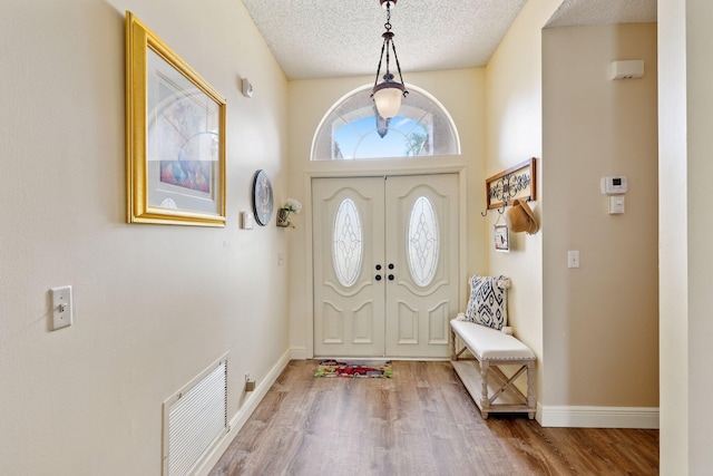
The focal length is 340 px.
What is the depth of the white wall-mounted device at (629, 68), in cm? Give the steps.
Opposite edges: (609, 70), (644, 68)
True span ≈ 21.9 cm
Span in pixels = sqrt((644 - 609)^2 + (70 - 68)^2) = 35 px
Distance from the camera = focal length * true span / span in pixels = 340 * 21.9 / 35 = 212.7 cm
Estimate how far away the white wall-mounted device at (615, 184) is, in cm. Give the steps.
Opposite edges: (600, 185), (627, 185)
True span ≈ 17.2 cm
Span in pixels = 627 - 600 = 27 px
Distance from the camera = focal length * true span / span in pixels = 340 * 17.2 / 27 = 216.6 cm
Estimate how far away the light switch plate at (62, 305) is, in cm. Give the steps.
Opposite edges: (61, 286), (61, 329)
True span ≈ 12.3 cm
Span in pixels = 329 - 286 = 43 px
Distance from the camera = focal length * true span / span in pixels = 340 * 12.3 / 43 = 97.3 cm
